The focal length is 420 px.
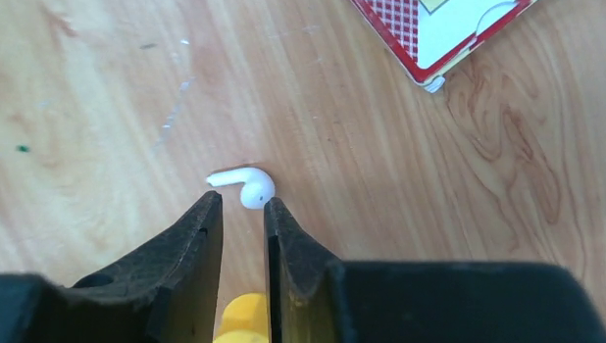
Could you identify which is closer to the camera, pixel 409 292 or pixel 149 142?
pixel 409 292

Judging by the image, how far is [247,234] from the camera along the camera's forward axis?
0.666 feet

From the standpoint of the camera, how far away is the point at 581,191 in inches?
7.36

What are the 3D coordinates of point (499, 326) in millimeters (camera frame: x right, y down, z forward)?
(14, 11, 33)

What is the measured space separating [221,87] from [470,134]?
0.356 feet

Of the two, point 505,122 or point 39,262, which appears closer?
point 505,122

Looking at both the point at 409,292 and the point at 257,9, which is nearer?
the point at 409,292

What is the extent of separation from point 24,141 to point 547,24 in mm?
241

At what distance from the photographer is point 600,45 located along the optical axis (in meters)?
0.171

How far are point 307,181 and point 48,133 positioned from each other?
0.130 m

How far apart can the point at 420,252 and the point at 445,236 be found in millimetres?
13

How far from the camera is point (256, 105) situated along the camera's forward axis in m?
0.186

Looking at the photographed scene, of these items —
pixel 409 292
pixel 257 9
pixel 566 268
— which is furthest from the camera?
pixel 566 268

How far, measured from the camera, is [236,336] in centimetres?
18.2

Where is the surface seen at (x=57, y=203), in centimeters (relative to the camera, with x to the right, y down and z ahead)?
(-12.7, 1.7, 20.6)

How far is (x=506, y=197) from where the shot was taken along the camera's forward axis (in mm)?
190

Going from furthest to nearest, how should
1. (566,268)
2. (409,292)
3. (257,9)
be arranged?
(566,268) → (257,9) → (409,292)

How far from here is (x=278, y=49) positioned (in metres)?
0.179

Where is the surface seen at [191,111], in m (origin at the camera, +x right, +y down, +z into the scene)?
(-0.051, -0.028, 0.189)

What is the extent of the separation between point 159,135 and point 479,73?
14.2cm

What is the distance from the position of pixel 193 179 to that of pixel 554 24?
0.536 feet

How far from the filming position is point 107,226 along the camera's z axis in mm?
207

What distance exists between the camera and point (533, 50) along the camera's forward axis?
173 mm
